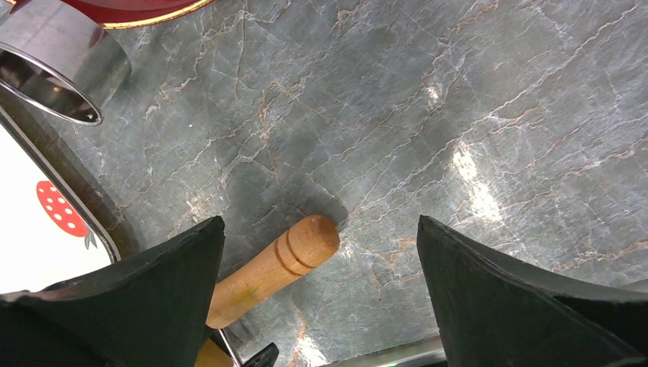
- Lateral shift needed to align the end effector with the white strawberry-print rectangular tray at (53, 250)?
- 22.4 centimetres left
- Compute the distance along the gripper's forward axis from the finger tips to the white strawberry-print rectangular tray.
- about 4.9 centimetres
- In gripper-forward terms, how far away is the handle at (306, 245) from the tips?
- about 1.2 centimetres
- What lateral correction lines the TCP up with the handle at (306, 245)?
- 0.8 centimetres left
